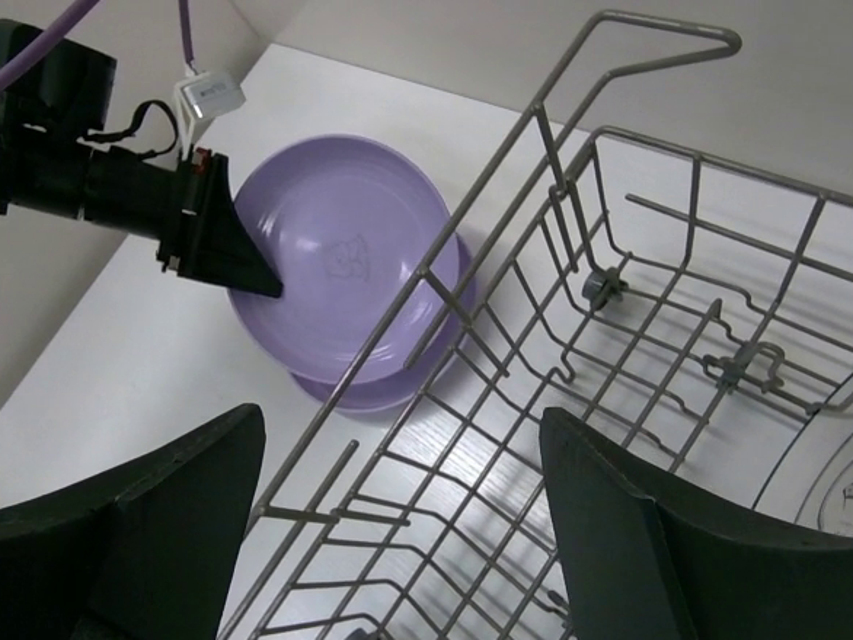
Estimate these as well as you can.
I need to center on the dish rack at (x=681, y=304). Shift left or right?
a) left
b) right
b
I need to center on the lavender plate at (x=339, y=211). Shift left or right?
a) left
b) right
a
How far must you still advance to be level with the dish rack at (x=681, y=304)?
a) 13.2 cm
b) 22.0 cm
b
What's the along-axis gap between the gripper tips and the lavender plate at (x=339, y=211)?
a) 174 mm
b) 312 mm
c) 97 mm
b
